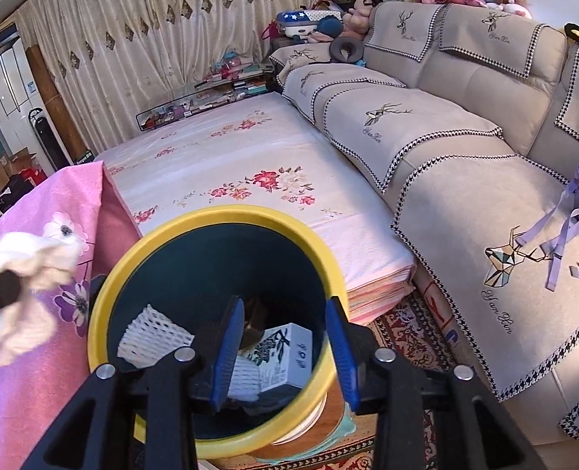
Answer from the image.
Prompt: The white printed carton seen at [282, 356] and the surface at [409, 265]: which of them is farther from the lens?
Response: The surface at [409, 265] is more distant.

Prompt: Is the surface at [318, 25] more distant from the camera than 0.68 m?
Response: Yes.

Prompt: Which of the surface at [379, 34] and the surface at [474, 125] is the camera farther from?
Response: The surface at [379, 34] sits farther back.

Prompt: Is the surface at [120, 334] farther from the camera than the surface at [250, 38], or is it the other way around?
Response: The farther one is the surface at [250, 38].

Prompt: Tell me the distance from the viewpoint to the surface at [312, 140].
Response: It's 1.347 m away.

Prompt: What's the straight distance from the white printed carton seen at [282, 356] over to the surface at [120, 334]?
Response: Around 0.169 m.

